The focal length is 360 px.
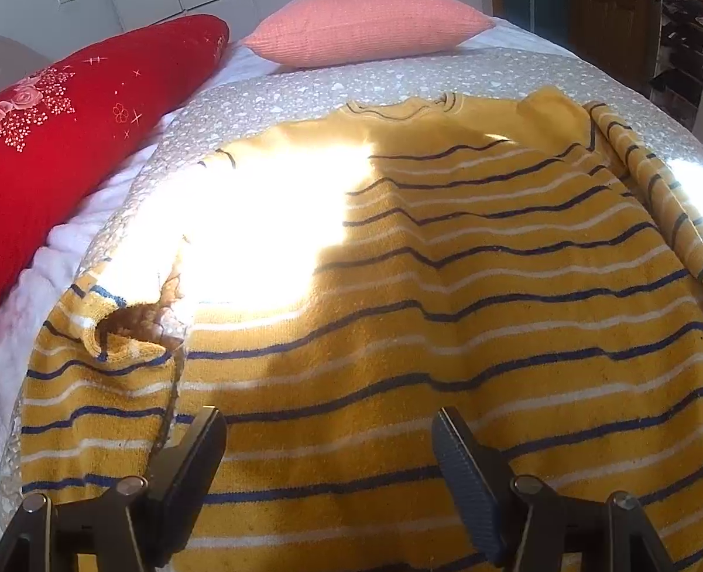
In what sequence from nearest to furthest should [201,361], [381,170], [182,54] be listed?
[201,361] → [381,170] → [182,54]

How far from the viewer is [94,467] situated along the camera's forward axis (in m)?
0.13

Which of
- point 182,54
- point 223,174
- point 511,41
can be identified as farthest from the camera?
point 511,41

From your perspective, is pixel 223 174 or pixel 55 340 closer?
pixel 55 340

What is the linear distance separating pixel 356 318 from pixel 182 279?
144 mm

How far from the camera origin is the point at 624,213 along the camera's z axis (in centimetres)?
20.1

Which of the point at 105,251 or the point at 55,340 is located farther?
the point at 105,251

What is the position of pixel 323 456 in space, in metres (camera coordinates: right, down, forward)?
(-0.011, 0.073, 0.142)

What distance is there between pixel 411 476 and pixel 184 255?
230 mm

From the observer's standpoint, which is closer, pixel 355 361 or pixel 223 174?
pixel 355 361

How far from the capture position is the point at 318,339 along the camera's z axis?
181 millimetres

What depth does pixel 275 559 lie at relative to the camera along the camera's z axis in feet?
0.37

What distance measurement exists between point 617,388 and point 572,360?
0.03 m

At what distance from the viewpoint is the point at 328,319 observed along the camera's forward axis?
184 millimetres

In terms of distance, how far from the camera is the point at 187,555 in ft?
0.37

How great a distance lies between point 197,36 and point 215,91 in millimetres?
293

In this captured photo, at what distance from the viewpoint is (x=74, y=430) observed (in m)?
0.15

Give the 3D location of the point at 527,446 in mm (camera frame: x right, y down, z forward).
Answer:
(77, 67, 130)

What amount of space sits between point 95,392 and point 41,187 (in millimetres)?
317

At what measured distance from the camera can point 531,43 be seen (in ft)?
2.15

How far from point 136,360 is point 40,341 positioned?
0.09 metres

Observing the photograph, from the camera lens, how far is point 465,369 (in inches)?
6.54

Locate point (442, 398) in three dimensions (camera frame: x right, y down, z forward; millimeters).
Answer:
(42, 50, 153)
